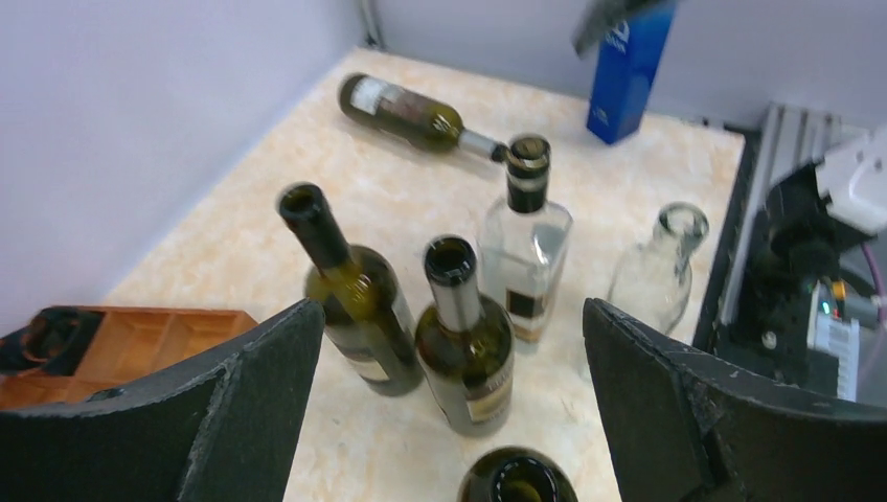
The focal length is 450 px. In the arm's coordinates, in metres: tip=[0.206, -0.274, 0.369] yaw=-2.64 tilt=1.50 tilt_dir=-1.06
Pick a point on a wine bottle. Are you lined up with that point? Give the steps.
Wine bottle: pixel (463, 332)
Spot straight below the gripper: (499, 486)
Offset right in the picture: about -0.009 m
Offset up in the picture: about 0.058 m
Picture right, in the arm's axes = (cos(yaw), sin(yaw)) = (cos(-2.64), sin(-2.64)) = (-0.877, -0.481)
Picture up, in the arm's axes = (-sin(yaw), cos(yaw)) = (0.481, -0.877)
Move = offset right * picture right + offset up * picture up = -0.009 * (-0.877, -0.481) + 0.058 * (0.481, -0.877) = (0.036, -0.047) m
Goal = tip + move = (0.206, -0.274) + (0.036, -0.047) = (0.242, -0.321) m
Distance to move = sqrt(0.036^2 + (-0.047)^2) = 0.059 m
Lined up (within 0.02 m)? 0.059 >= 0.02, so no
